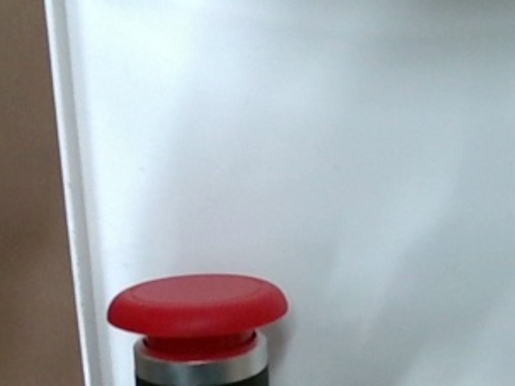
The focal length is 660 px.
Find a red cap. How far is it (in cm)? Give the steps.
Position in the image: (201, 317)
Opposite edges: (107, 317), (281, 317)
Apparent size = 281 − 107 = 174 px
Real size ≈ 4.0 cm
Distance from the camera = focal length × real size / apparent size = 660 × 4.0 / 174 = 15.2 cm
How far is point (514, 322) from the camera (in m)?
0.189
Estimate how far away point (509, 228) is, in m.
0.184
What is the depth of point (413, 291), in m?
0.190
